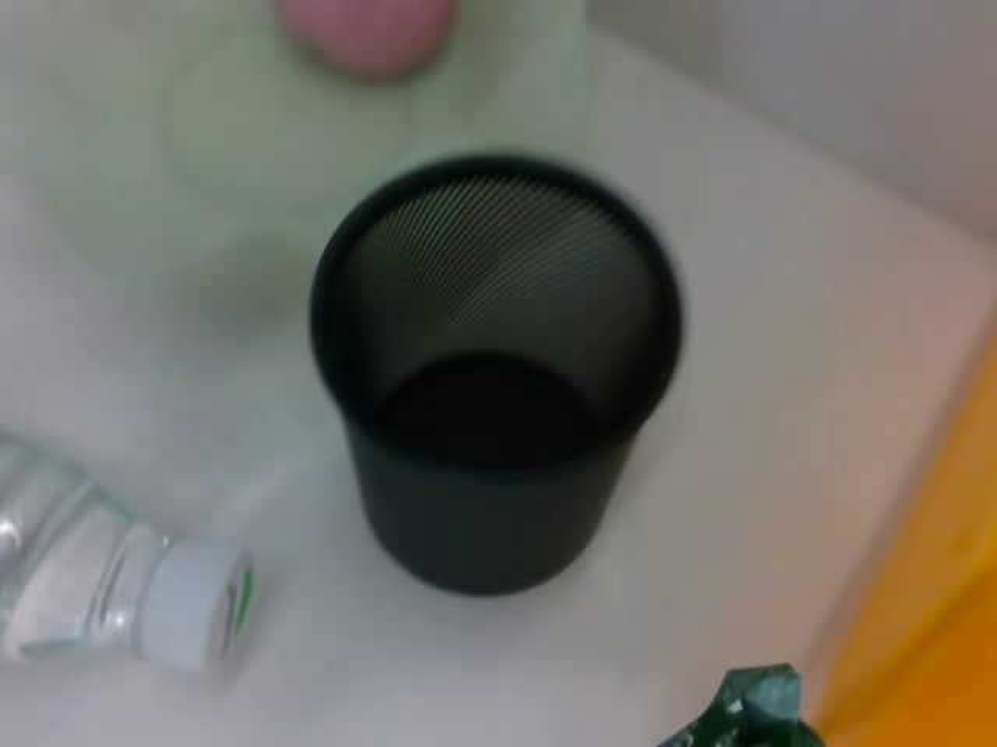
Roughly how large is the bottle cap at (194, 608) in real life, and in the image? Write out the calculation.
Physical span ≈ 3.4 cm
Opposite edges: (174, 668), (216, 544)
Apparent span = √((216 - 174)² + (668 - 544)²) = 131 px
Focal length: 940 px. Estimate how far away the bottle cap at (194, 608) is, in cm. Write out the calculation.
Depth = focal length × physical span / apparent span = 940 × 3.4 / 131 = 24.4 cm
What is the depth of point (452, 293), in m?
0.272
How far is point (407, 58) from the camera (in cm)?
34.5
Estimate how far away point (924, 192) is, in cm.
35.3
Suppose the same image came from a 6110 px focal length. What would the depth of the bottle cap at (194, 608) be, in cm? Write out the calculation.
Depth = focal length × physical span / apparent span = 6110 × 3.4 / 131 = 158.6 cm
